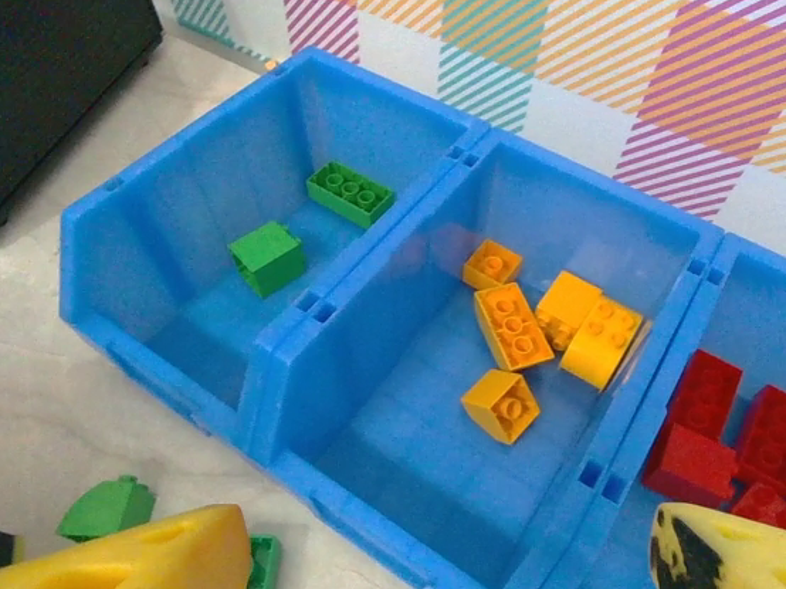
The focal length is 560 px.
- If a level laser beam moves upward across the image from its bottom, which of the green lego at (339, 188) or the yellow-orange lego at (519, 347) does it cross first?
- The yellow-orange lego
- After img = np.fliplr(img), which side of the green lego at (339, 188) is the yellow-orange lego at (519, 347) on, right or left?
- Left
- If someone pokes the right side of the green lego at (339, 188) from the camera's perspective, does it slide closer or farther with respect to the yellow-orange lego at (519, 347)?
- Farther
